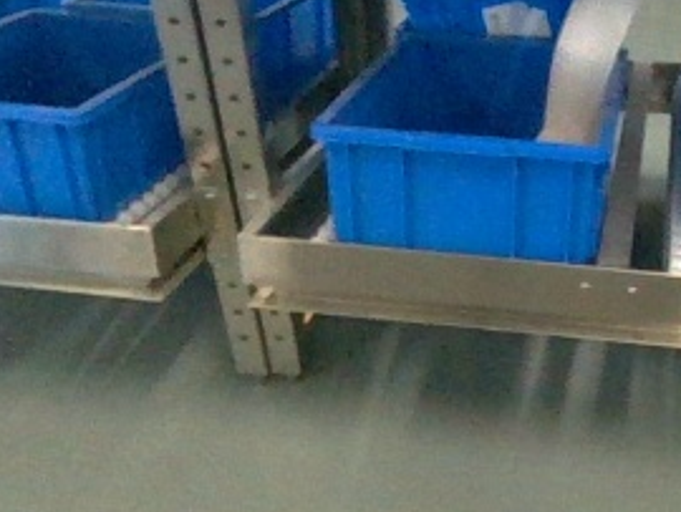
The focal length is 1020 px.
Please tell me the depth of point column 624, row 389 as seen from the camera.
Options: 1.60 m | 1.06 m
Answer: 1.60 m
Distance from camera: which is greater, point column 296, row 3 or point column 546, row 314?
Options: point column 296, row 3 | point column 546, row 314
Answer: point column 296, row 3
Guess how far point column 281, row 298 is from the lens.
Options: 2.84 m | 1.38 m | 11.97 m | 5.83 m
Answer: 1.38 m
